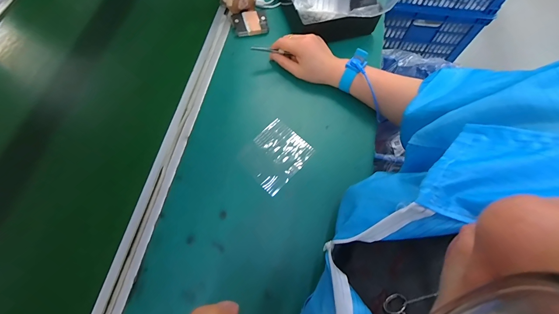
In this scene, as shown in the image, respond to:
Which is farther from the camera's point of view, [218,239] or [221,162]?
[221,162]

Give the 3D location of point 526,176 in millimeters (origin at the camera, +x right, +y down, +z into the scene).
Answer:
(155, 12, 176)

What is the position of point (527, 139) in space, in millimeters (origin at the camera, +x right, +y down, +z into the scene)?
(166, -12, 189)

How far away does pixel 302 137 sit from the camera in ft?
1.552

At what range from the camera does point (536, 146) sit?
0.597 ft

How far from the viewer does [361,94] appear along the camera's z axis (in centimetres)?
47.0

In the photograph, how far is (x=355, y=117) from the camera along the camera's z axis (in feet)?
1.594

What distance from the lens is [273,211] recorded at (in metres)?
0.423

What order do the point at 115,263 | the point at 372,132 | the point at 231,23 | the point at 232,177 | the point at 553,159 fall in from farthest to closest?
the point at 231,23, the point at 372,132, the point at 232,177, the point at 115,263, the point at 553,159

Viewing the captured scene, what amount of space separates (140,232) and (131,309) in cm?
9.7

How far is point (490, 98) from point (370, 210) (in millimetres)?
139

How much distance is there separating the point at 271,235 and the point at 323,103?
241mm

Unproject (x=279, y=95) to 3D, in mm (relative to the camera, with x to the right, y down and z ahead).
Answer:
(0, -110, 507)

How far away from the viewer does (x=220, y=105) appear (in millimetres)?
493

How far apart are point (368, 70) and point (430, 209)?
12.69 inches

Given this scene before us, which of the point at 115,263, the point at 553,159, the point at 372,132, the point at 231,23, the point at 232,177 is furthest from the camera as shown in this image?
the point at 231,23

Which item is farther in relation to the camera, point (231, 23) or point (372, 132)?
point (231, 23)

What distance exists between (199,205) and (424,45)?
1211 mm

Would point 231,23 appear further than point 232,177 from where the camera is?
Yes

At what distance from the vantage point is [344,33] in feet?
1.817

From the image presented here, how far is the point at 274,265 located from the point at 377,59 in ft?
1.453

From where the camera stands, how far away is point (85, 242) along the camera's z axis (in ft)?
2.590

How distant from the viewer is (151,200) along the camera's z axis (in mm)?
415
